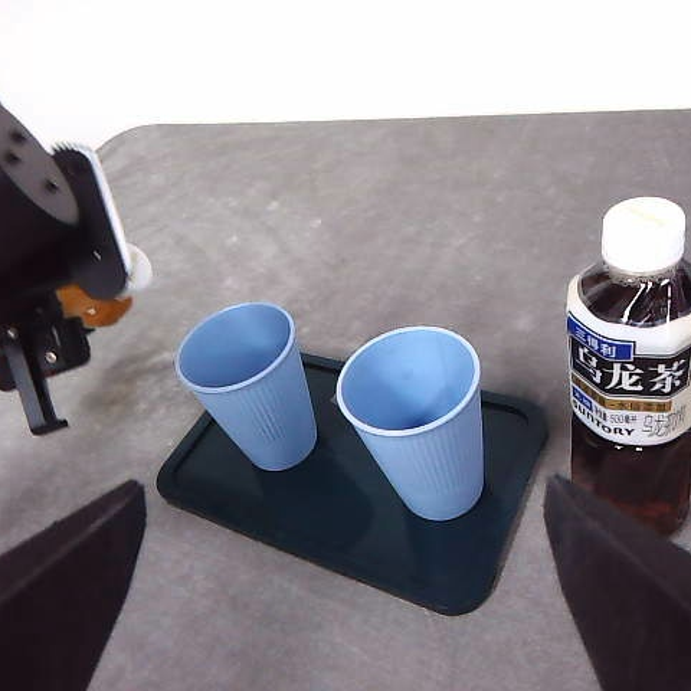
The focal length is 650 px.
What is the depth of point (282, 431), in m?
0.450
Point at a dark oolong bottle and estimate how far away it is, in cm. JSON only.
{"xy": [641, 308], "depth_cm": 26.8}
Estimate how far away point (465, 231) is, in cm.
63.0
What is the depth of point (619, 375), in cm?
28.4
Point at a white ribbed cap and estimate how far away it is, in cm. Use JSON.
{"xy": [644, 226], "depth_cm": 26.0}
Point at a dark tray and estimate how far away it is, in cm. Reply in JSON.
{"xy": [330, 510], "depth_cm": 44.4}
